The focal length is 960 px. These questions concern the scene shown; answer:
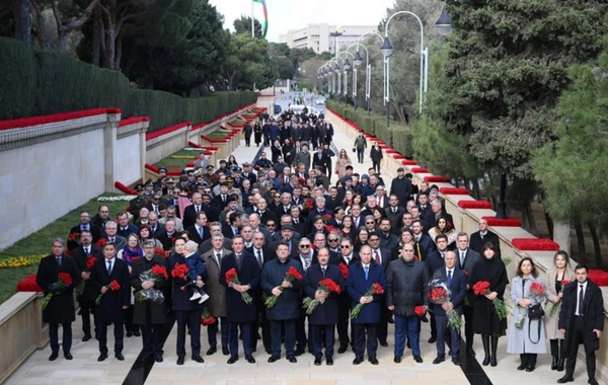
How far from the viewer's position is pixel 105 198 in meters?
25.2

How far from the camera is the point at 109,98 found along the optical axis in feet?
97.6

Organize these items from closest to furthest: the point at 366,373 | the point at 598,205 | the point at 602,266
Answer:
the point at 366,373
the point at 598,205
the point at 602,266

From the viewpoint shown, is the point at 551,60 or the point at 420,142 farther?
the point at 420,142

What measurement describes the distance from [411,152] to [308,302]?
2551 centimetres

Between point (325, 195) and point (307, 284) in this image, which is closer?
point (307, 284)

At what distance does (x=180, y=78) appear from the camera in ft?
179

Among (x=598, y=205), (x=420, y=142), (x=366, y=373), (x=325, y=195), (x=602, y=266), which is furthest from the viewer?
(x=420, y=142)

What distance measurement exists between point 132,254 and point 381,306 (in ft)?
11.1

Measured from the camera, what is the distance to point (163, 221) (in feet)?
51.6

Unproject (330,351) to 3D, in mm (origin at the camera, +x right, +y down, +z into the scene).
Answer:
(335, 1980, 12016)

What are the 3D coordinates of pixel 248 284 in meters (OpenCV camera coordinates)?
(-0.69, 1.14, 11.95)

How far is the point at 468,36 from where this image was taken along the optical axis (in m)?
20.8

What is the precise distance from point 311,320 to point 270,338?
80 cm

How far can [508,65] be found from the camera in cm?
1959

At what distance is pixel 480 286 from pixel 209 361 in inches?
138

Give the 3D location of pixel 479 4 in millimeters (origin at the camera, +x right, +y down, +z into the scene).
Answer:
(3747, -4007, 20516)

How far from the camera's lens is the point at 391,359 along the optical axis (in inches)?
479

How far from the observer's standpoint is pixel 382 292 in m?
11.8

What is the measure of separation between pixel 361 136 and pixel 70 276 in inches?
1101

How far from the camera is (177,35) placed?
4438cm

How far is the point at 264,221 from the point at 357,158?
26.7 m

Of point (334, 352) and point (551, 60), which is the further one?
point (551, 60)
